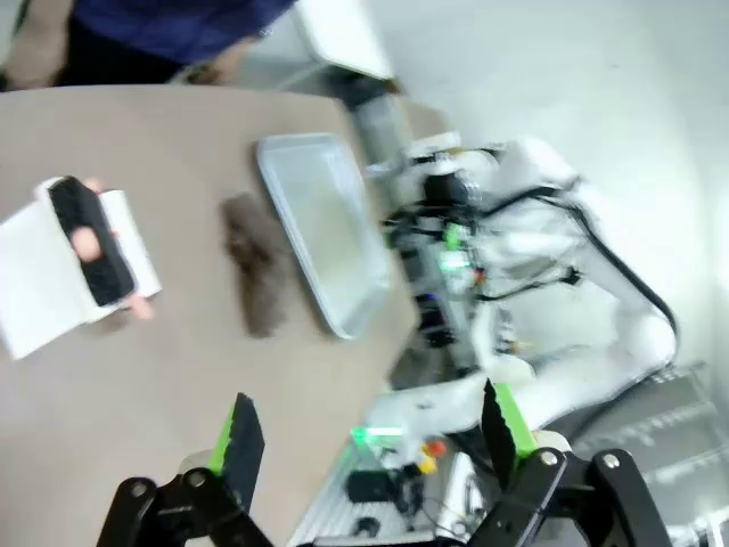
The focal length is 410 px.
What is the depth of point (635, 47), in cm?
252.3
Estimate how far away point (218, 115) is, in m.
0.544
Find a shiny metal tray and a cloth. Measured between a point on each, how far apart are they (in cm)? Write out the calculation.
Shiny metal tray: pixel (312, 177), depth ≈ 75.2 cm
Cloth: pixel (256, 239), depth ≈ 53.2 cm
Offset in the image plane ≈ 15.5 cm
Depth offset = 75.2 - 53.2 = 22.0 cm
Total distance = √(offset in the image plane² + depth offset²) = √(15.5² + 22.0²) = 26.9 cm
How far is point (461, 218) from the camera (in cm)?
60.3
